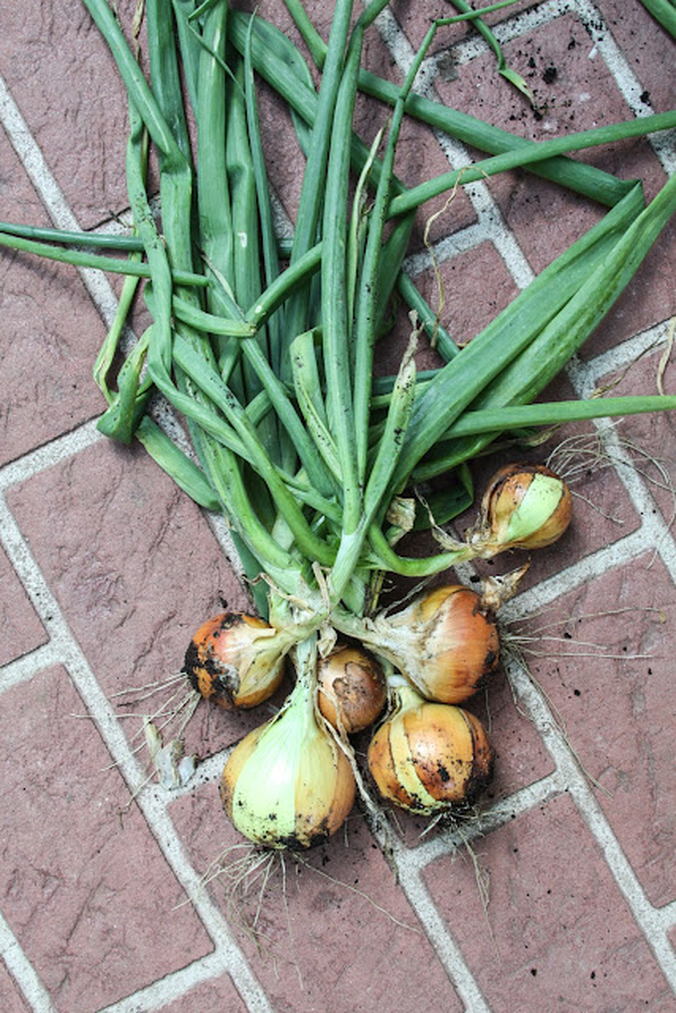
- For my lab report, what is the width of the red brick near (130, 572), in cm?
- 10.0 centimetres
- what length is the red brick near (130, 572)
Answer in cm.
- 19.8 centimetres
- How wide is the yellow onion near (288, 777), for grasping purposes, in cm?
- 7.4 centimetres
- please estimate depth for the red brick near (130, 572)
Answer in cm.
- 88.5 centimetres
